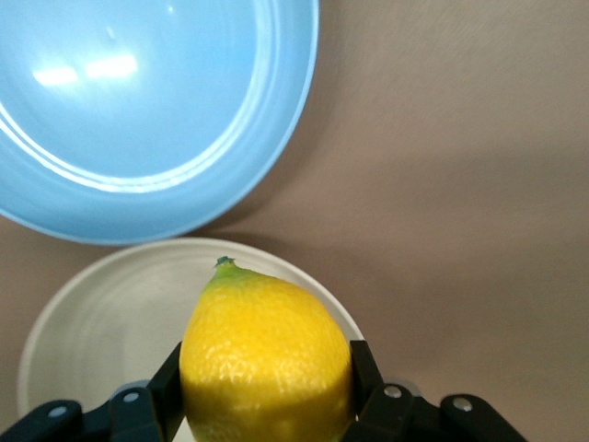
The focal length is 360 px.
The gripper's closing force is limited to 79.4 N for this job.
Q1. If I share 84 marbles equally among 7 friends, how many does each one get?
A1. Each friend gets 12 marbles.

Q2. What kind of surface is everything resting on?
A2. A plain brownish-tan surface

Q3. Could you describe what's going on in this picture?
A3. A black gripper at the bottom of the view is around a yellow lemon with a greenish tip. Behind it are a pale beige plate and, at the upper left, a shiny blue plate, all over a plain brownish surface.

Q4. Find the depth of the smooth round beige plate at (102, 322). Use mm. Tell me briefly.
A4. 195 mm or so.

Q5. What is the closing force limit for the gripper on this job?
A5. The gripper's closing force is limited to 79.4 N.

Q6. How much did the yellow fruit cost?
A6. Can't tell from the photo

